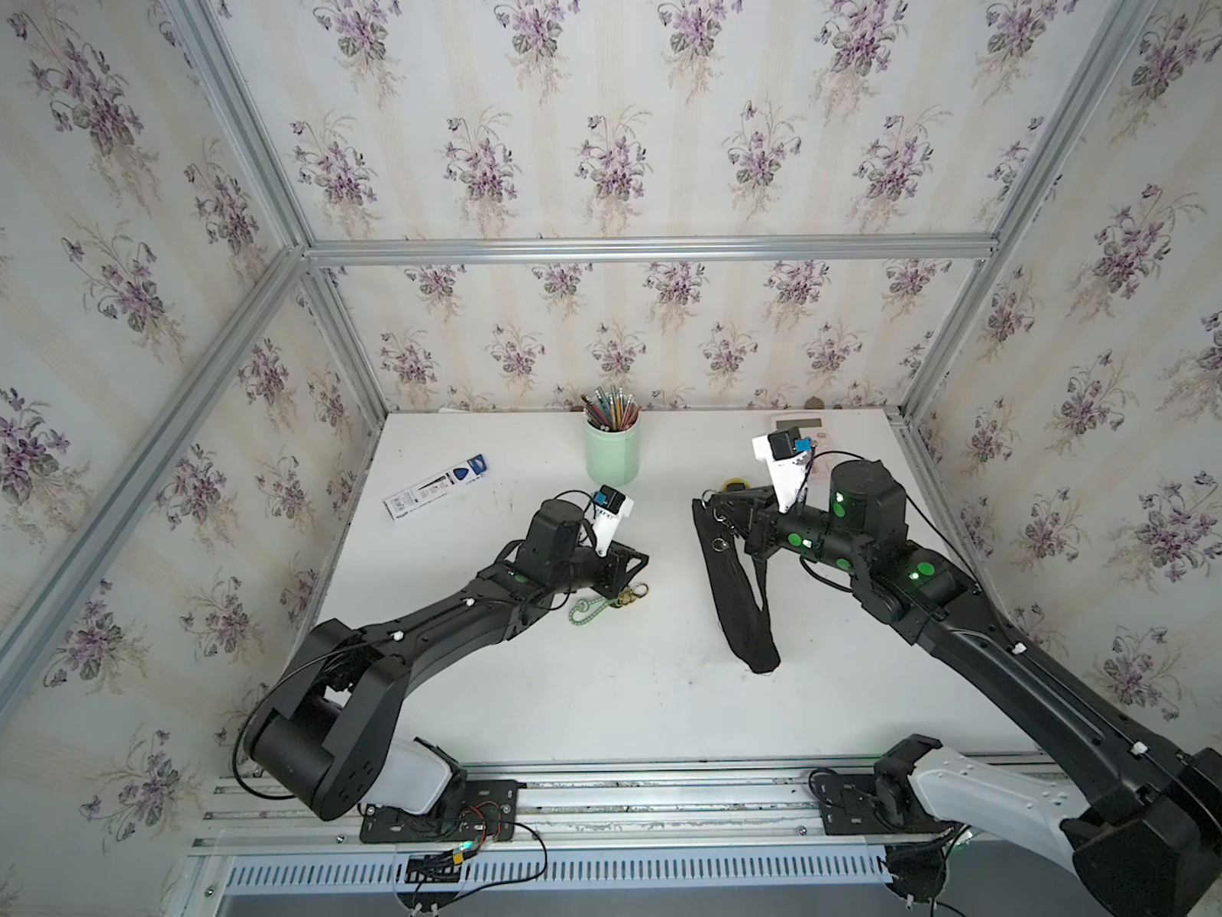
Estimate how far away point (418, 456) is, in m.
1.142
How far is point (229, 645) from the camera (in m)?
0.809
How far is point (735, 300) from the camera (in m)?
1.089
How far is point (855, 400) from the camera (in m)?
1.271
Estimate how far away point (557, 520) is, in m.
0.671
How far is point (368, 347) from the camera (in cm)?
115.7
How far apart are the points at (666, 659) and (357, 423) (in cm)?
82.1
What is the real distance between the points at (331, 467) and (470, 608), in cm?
69.9
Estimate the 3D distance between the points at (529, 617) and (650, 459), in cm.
56.8
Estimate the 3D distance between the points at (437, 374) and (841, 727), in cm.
100.4
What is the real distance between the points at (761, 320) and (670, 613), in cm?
59.6
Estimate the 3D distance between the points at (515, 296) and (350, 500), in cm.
53.6
